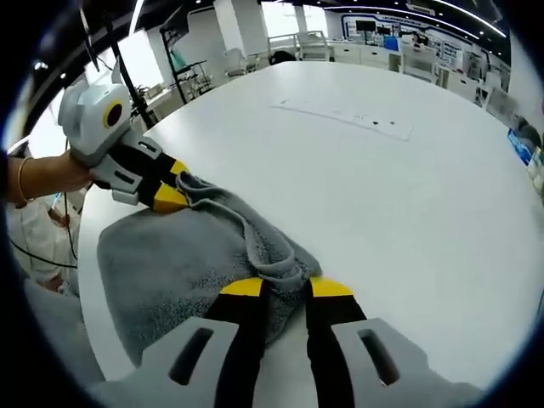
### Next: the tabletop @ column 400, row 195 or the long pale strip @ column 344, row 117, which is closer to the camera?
the tabletop

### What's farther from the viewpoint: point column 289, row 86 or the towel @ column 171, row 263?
point column 289, row 86

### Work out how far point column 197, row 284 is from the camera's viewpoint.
4.2 inches

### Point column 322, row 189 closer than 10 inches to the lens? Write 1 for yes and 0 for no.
1

